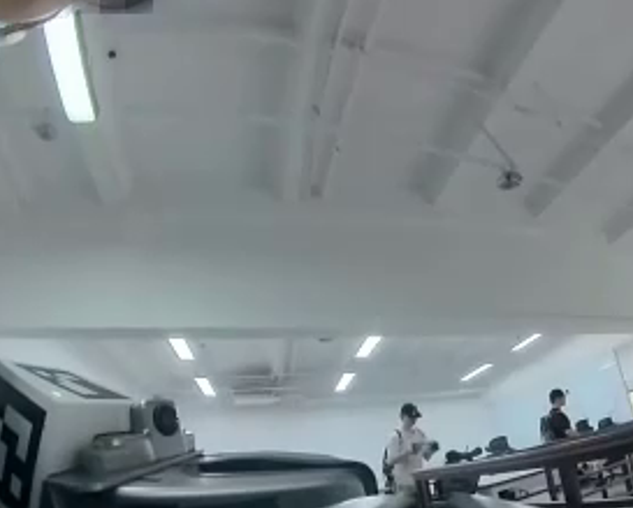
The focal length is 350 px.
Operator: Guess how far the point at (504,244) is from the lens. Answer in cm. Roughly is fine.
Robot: 359
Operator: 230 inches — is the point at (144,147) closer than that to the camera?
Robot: Yes
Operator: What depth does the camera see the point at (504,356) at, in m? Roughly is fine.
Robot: 4.87
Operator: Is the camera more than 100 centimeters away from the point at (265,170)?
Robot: Yes
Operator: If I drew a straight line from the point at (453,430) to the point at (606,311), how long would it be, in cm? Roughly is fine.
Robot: 312
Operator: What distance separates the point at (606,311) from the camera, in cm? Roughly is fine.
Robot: 331
